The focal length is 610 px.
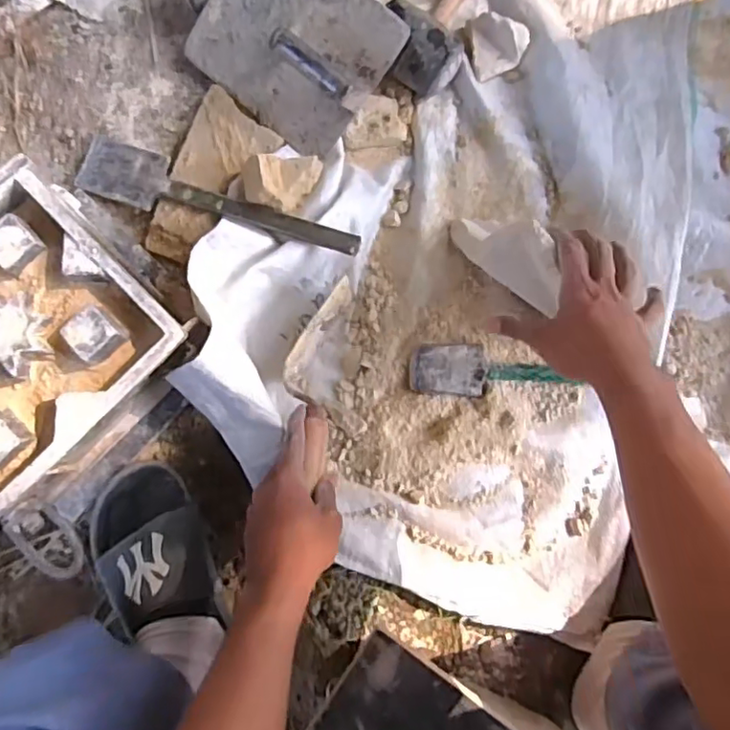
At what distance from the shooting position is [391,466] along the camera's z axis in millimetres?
629

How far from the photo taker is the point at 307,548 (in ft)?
1.64

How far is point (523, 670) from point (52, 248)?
0.61m

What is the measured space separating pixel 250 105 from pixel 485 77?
268mm

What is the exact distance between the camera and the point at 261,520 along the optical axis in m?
0.52

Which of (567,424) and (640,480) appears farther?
(567,424)

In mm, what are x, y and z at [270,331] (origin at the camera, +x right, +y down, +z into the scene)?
(-103, -36, 640)

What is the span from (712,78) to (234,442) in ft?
2.15

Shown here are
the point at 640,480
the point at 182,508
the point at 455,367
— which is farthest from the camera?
the point at 455,367

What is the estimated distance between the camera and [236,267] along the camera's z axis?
598 mm

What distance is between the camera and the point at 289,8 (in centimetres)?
62.1

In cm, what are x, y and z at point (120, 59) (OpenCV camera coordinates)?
(-28.5, -35.4, 66.9)

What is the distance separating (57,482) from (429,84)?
56.5cm

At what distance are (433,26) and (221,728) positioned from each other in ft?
2.14

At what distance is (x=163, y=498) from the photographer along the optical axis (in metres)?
0.59

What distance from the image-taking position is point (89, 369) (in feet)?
1.75

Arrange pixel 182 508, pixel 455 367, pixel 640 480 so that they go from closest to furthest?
pixel 640 480
pixel 182 508
pixel 455 367

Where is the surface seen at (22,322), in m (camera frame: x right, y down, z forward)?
(-0.298, -0.037, 0.506)

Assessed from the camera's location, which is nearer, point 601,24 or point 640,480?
point 640,480

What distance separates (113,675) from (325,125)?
55.5cm

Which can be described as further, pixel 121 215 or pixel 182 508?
pixel 121 215

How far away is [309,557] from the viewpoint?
0.50m

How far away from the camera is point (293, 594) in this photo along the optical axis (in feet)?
1.54
